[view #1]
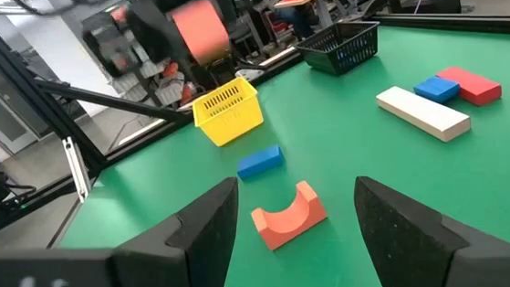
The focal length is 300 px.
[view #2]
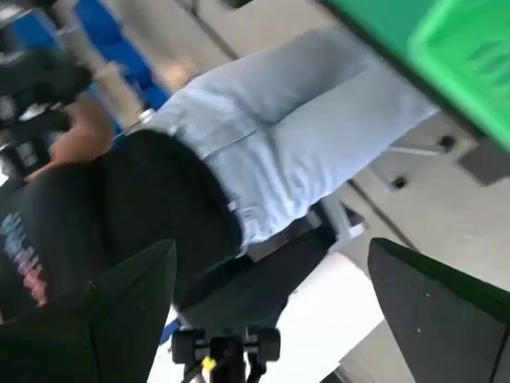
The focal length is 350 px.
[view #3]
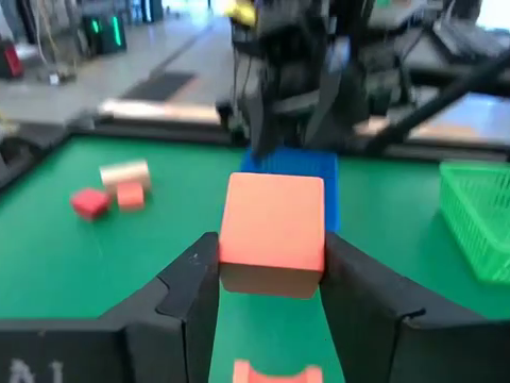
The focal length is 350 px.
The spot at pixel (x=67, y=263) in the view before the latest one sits 45.9 cm from the camera.
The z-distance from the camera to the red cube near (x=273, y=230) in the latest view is 9.3 cm.
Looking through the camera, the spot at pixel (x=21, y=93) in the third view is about 296.3 cm away.
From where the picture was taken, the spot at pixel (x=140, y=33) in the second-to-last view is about 292.6 cm away.
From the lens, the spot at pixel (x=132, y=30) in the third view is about 503.1 cm away.
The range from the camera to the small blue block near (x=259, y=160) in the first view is 38.9 cm.
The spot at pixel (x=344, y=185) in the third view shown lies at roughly 47.6 cm from the camera.
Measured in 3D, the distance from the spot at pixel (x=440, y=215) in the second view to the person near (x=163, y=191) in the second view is 115.6 cm.
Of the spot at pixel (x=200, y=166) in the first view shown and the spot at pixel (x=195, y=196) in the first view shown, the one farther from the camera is the spot at pixel (x=200, y=166) in the first view shown.
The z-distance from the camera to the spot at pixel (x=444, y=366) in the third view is 5.0 cm.
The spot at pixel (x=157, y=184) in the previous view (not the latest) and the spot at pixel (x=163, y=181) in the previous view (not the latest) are 1.1 cm apart.
